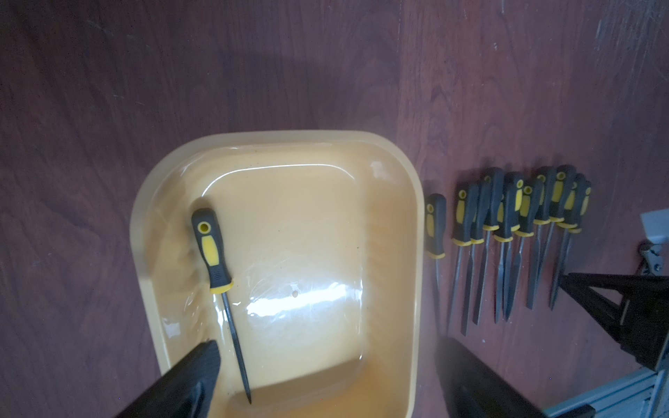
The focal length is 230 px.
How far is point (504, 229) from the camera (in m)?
0.251
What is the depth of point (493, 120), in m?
0.236
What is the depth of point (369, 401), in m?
0.215
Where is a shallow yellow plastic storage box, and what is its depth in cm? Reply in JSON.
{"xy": [314, 198], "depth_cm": 19.8}
